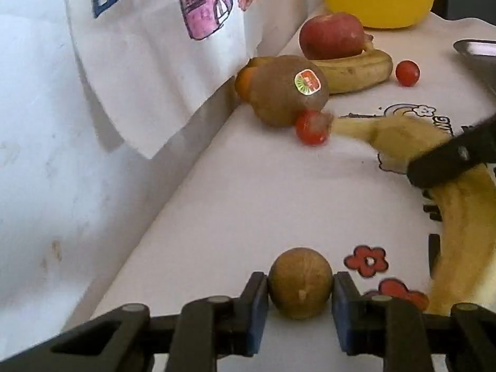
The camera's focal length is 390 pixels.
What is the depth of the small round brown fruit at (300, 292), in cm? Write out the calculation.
Actual size ~ 3.0 cm
Edges: (300, 247), (300, 321)
Size in the image = 321 - 247 = 74 px
Distance = focal length * actual size / size in the image = 390 * 3.0 / 74 = 15.8 cm
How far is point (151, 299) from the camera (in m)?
0.171
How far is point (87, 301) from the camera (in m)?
0.164
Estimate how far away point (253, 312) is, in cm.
11.3
